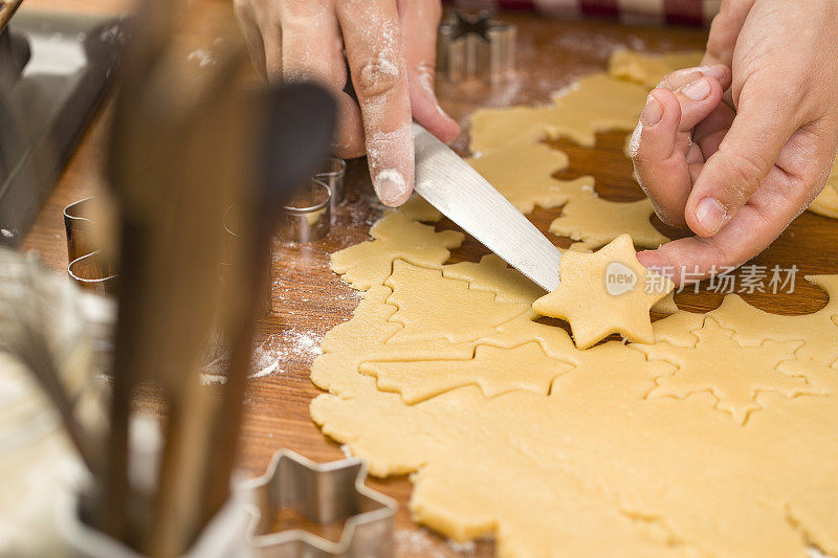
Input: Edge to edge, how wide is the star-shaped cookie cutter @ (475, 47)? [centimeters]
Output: 4.5
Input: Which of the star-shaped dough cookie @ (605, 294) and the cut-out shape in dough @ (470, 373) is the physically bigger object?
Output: cut-out shape in dough
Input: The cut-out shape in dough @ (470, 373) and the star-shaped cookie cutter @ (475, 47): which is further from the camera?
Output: star-shaped cookie cutter
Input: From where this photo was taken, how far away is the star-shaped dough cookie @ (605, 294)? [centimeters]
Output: 48.2
